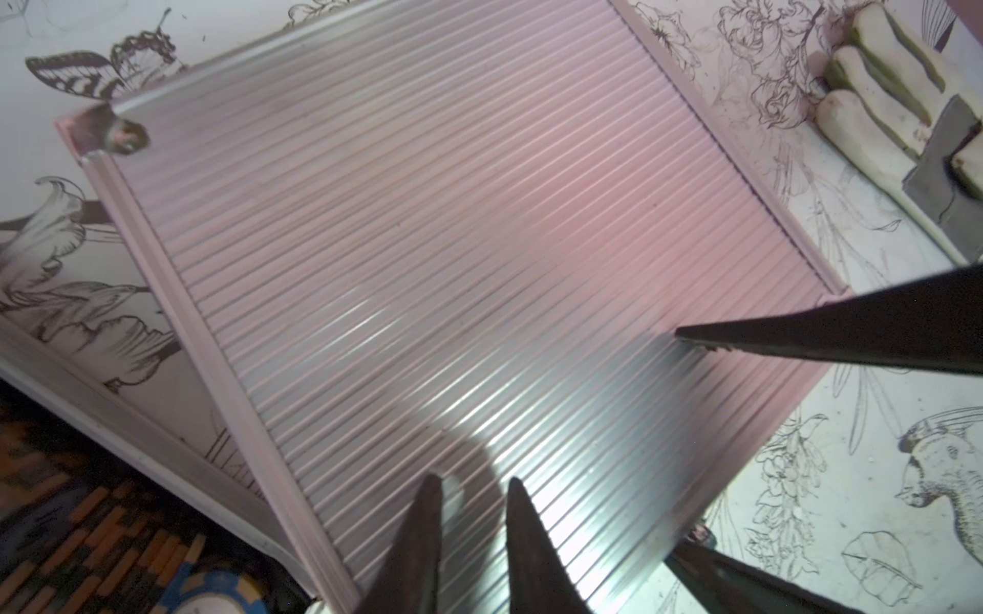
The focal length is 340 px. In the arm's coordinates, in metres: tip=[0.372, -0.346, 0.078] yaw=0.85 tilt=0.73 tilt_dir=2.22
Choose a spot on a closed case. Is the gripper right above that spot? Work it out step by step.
Closed case: at (451, 239)
Going straight down, the gripper lands at: (474, 491)
Gap right in the picture: about -0.007 m
Gap up in the picture: about 0.072 m
Picture right, in the arm's axes = (cos(yaw), sin(yaw)) = (cos(0.85), sin(0.85)) = (0.660, 0.751)
Picture up, in the arm's axes = (-sin(yaw), cos(yaw)) = (-0.751, 0.660)
Move = gap right * picture right + gap up * picture up = -0.007 * (0.660, 0.751) + 0.072 * (-0.751, 0.660) = (-0.059, 0.042) m
Target = tip + move = (0.372, -0.346) + (-0.059, 0.042) = (0.313, -0.304) m
Length of the move = sqrt((-0.059)^2 + 0.042^2) = 0.072 m
Lined up (within 0.02 m)? 0.072 >= 0.02, so no
